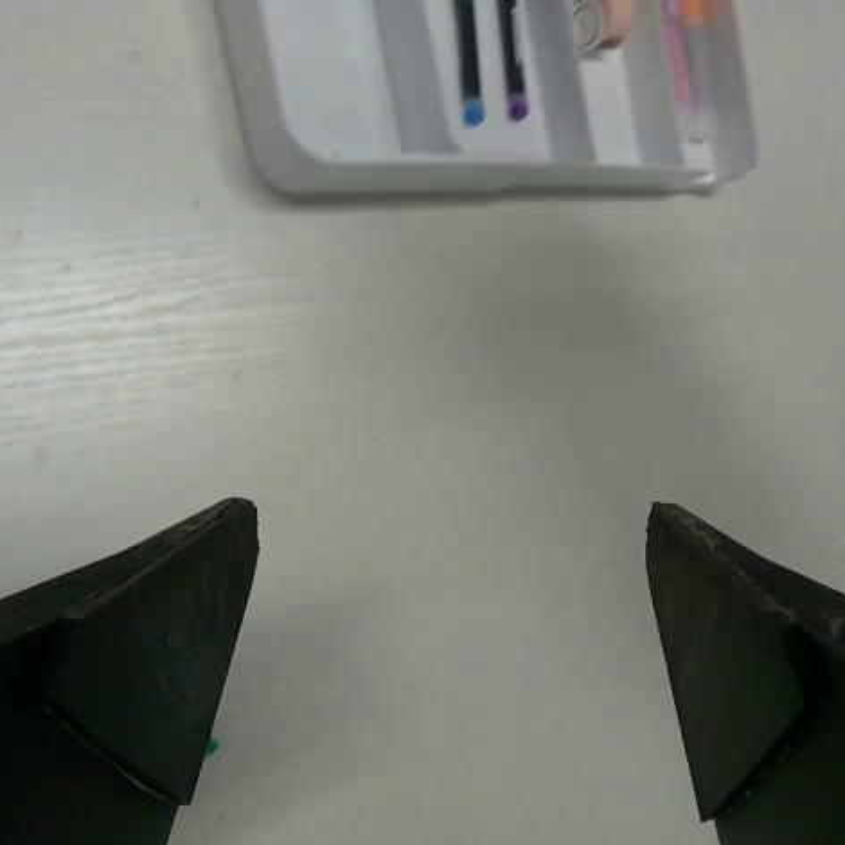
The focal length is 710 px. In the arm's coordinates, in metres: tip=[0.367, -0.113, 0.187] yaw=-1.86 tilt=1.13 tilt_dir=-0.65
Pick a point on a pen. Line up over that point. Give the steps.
Pen: pixel (477, 112)
Spot straight below the gripper: (210, 520)
Gap right in the image ≈ 0.120 m
Gap up in the image ≈ 0.213 m
Image right, in the arm's axes = (cos(yaw), sin(yaw)) = (cos(-1.86), sin(-1.86)) = (-0.285, -0.958)
Image up, in the arm's axes = (-sin(yaw), cos(yaw)) = (0.958, -0.285)
Move = gap right * image right + gap up * image up = 0.120 * (-0.285, -0.958) + 0.213 * (0.958, -0.285) = (0.170, -0.176) m
Goal = tip + move = (0.367, -0.113) + (0.170, -0.176) = (0.537, -0.289) m
Distance to move = sqrt(0.170^2 + (-0.176)^2) = 0.245 m
Lined up already (within 0.02 m)? 0.245 >= 0.02, so no
